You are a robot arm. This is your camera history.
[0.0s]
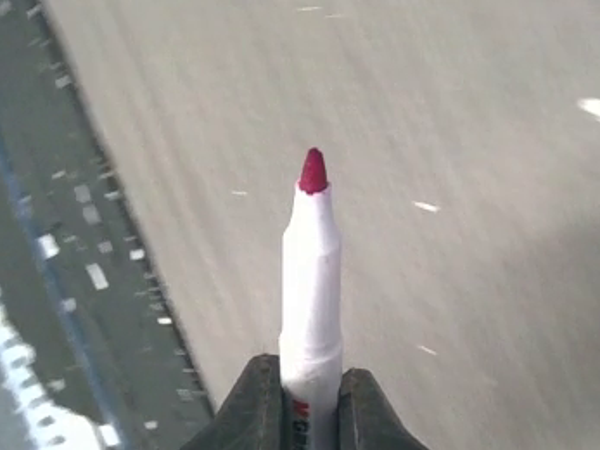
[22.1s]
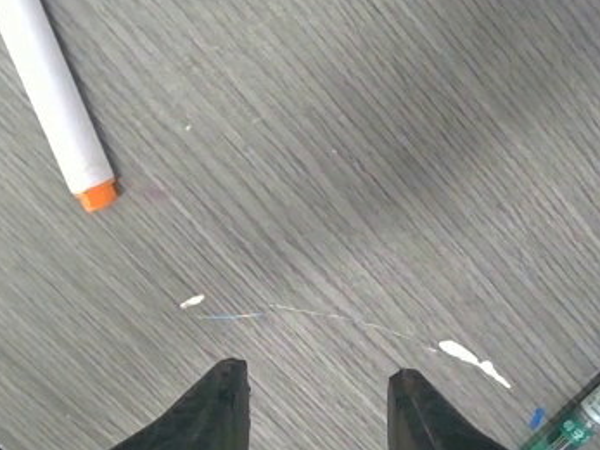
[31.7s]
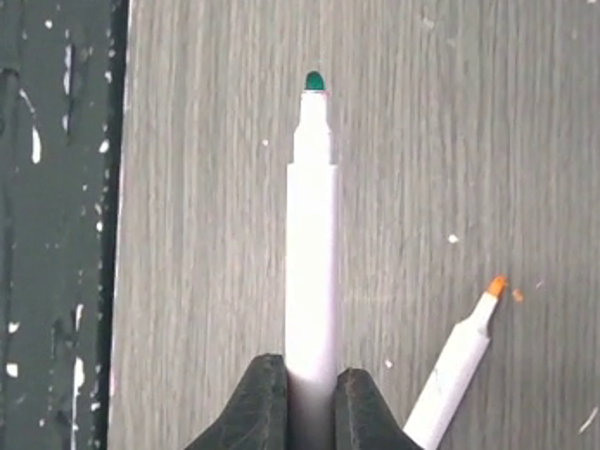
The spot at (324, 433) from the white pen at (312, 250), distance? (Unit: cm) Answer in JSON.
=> {"value_cm": 3.3}
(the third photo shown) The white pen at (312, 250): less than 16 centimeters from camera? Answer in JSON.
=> {"value": true}
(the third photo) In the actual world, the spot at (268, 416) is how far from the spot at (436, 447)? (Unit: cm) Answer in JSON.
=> {"value_cm": 15.8}
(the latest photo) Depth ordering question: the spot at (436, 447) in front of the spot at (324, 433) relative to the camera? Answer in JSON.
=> {"value": false}
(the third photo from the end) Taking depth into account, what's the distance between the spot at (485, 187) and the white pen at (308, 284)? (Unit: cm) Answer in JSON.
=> {"value_cm": 14.0}
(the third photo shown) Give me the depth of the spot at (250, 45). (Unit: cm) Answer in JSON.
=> {"value_cm": 28.9}
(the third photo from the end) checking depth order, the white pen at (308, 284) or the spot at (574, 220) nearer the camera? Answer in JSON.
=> {"value": "white pen at (308, 284)"}
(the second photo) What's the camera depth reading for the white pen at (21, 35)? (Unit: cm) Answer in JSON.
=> {"value_cm": 20.6}
